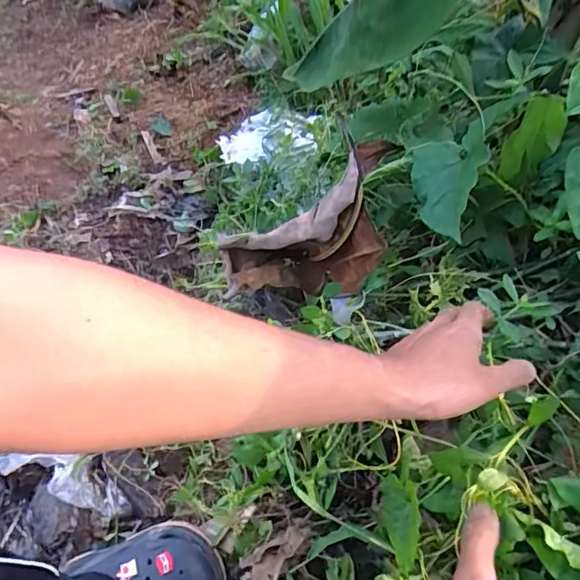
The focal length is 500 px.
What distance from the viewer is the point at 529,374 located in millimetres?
376

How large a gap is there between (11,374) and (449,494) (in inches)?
14.87

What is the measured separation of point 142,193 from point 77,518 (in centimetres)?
83.0

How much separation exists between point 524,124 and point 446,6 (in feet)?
0.486

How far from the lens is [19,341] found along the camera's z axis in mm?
187

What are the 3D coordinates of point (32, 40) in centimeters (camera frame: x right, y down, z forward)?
(-108.9, -105.5, 210.9)

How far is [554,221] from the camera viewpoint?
1.610 ft

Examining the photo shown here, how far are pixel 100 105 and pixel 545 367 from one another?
5.253ft

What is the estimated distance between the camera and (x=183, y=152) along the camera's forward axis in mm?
1421

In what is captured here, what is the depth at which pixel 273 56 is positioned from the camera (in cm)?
127.1

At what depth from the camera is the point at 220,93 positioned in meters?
1.523

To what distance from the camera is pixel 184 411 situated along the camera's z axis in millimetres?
237

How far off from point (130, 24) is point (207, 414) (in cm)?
209.1

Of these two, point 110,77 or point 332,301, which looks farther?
point 110,77

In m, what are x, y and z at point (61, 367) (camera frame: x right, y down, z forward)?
(-0.091, 0.031, 0.198)

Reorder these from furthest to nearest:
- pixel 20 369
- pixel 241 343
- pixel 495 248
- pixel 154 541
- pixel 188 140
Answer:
pixel 188 140 → pixel 154 541 → pixel 495 248 → pixel 241 343 → pixel 20 369

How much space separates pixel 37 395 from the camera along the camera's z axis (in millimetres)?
197

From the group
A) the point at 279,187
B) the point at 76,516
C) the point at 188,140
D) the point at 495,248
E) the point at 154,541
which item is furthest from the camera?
the point at 188,140

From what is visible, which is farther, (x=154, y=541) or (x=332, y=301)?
(x=154, y=541)

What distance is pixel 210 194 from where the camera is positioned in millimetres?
1297

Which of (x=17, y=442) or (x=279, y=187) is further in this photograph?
(x=279, y=187)

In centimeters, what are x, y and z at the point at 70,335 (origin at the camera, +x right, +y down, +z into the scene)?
(-8.7, 1.8, 19.8)

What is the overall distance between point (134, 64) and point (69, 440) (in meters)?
1.811
